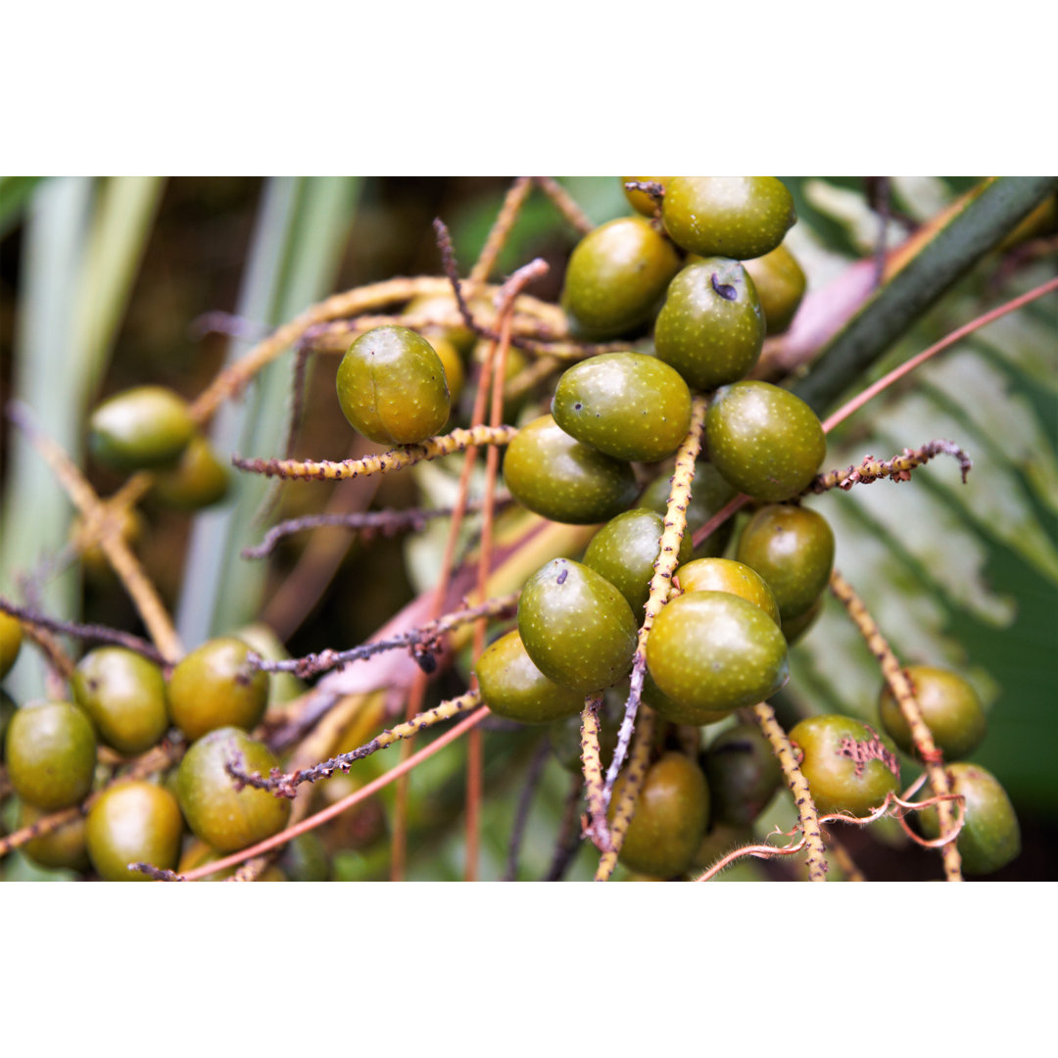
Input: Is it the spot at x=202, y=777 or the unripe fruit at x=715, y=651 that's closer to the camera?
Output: unripe fruit at x=715, y=651
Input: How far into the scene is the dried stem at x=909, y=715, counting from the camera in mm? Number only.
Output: 242
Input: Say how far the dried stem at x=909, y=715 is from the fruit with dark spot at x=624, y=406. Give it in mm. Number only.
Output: 71
